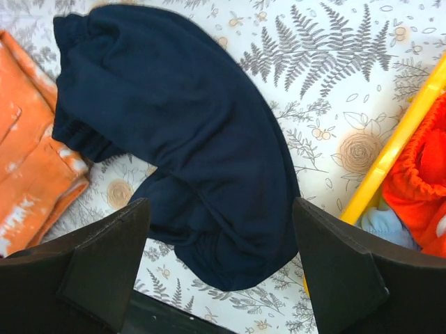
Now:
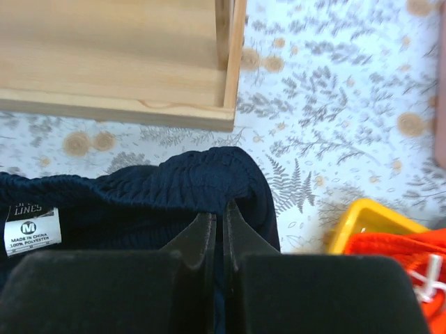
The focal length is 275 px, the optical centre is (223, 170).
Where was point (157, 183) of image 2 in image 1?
moved
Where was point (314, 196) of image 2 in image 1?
[390, 57]
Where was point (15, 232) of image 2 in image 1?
out of view
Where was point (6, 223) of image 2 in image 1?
out of view
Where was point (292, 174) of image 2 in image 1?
[358, 27]
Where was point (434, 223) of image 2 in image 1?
out of view
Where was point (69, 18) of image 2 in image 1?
out of view
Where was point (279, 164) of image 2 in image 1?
[340, 15]
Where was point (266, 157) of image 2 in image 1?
[321, 7]
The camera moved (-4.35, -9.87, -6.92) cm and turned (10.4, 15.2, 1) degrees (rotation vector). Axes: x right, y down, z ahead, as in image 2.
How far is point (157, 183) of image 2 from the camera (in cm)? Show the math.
Same point in image 1: it moved, so can't triangulate
Estimated depth ~ 15.3 cm
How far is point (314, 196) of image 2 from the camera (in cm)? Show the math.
Same point in image 1: (390, 57)
Lens distortion: small
Without the rotation = (390, 57) rotated by (-10.4, -15.2, -1) degrees = (295, 119)
Shift in y = 119 - 196 = -77 px
Pixels from centre = 119 - 170 = -51 px
Depth = (focal length * move down - pixels from centre * move ahead) / shift = (275 * (-9.87) - (-51) * (-6.92)) / (-77) = (-2714.25 - 352.92) / (-77) = -3067.17 / (-77) = 39.8 cm
